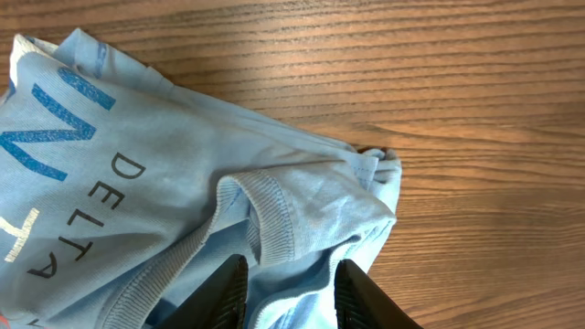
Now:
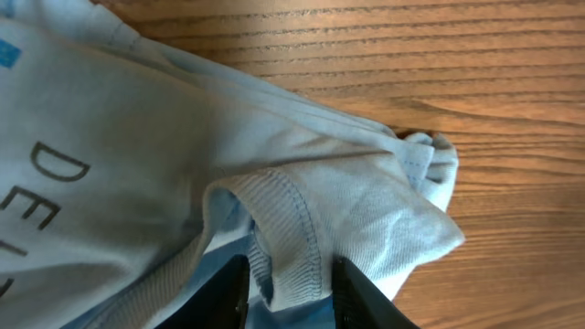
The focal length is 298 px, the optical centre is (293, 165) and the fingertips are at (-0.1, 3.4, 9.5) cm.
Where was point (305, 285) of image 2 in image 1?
[283, 248]
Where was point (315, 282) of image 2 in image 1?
[290, 246]
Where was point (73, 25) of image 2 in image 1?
[133, 80]
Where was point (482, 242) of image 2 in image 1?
[438, 238]
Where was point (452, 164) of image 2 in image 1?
[396, 170]
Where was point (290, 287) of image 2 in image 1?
[272, 249]
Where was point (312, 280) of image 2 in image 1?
[287, 244]
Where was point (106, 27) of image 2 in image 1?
[154, 81]
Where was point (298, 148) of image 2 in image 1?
[279, 158]
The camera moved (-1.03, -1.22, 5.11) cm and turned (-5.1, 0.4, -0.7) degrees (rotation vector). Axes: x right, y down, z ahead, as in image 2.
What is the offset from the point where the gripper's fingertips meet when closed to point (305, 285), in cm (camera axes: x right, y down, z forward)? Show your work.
Match in image 1: (283, 248)
Lens distortion: small
With the camera's turn undone = (283, 248) rotated by (5.1, -0.4, 0.7) degrees = (280, 220)
Parallax in y = 220 - 285 = -65 px
Pixels from centre = 220 - 165 = 55 px
Depth = (focal length * move down - pixels from centre * move ahead) / parallax = (298 * (-1.22) - 55 * 5.11) / (-65) = (-363.56 - 281.05) / (-65) = -644.61 / (-65) = 9.9 cm
Right of the camera = (x - centre x) * depth / focal length = (305 - 293) * 9.9 / 298 = 0.4 cm
Down from the camera = (y - centre y) * depth / focal length = (285 - 165) * 9.9 / 298 = 4.0 cm
From the fingertips = (right, down, depth) - fingertips = (0.4, 4.0, 9.9) - (-0.1, 3.4, 9.5) = (0.5, 0.6, 0.4) cm
Between the fingers? yes
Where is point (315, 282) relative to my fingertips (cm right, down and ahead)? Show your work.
Match in image 1: (290, 246)
Lens distortion: small
With the camera's turn undone = (290, 246) rotated by (5.1, -0.4, 0.7) degrees = (287, 218)
Parallax in y = 218 - 282 = -64 px
Pixels from centre = 218 - 165 = 53 px
Depth = (focal length * move down - pixels from centre * move ahead) / parallax = (298 * (-1.22) - 53 * 5.11) / (-64) = (-363.56 - 270.83) / (-64) = -634.39 / (-64) = 9.9 cm
Right of the camera = (x - centre x) * depth / focal length = (315 - 293) * 9.9 / 298 = 0.7 cm
Down from the camera = (y - centre y) * depth / focal length = (282 - 165) * 9.9 / 298 = 3.9 cm
From the fingertips = (right, down, depth) - fingertips = (0.7, 3.9, 9.9) - (-0.1, 3.4, 9.5) = (0.8, 0.5, 0.4) cm
Between the fingers? yes
